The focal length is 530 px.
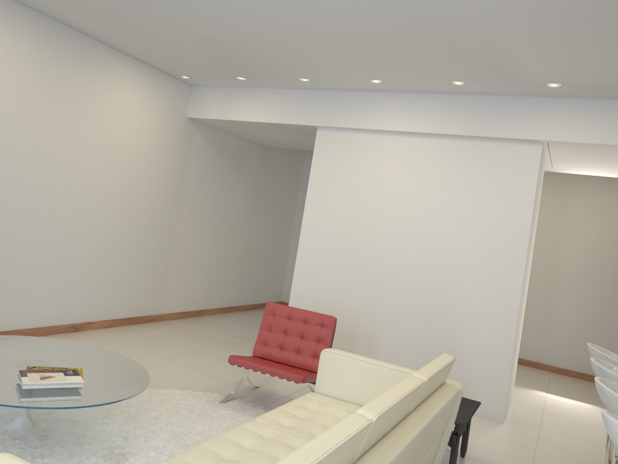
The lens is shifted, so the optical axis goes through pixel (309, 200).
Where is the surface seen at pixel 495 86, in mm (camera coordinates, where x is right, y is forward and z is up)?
(1795, 5152, 1101)

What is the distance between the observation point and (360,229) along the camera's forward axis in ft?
19.7

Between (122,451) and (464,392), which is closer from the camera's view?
(122,451)

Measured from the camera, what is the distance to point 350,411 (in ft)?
11.4

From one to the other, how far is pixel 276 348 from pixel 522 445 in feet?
7.51

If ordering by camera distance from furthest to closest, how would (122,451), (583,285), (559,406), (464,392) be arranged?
(583,285) → (559,406) → (464,392) → (122,451)

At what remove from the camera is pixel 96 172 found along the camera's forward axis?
5969mm

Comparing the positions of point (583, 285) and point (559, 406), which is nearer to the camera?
point (559, 406)

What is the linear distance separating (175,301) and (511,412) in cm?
446

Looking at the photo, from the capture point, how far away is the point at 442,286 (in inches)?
218

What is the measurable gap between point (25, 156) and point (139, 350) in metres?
2.27

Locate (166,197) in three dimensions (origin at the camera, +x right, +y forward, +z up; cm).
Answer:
(-187, 702, 3)

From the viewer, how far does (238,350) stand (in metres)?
6.30

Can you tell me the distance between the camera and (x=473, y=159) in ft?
18.2

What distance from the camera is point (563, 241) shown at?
8.19 m

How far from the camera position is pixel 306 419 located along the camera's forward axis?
3.17m

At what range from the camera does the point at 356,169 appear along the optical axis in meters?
6.11

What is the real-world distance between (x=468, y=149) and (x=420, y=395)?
135 inches

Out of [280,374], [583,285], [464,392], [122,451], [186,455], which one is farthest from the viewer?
[583,285]

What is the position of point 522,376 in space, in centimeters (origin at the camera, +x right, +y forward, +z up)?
(296, 740, -244)

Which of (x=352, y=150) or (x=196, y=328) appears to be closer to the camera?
(x=352, y=150)

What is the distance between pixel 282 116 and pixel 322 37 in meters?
2.00

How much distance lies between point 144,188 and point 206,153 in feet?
4.12
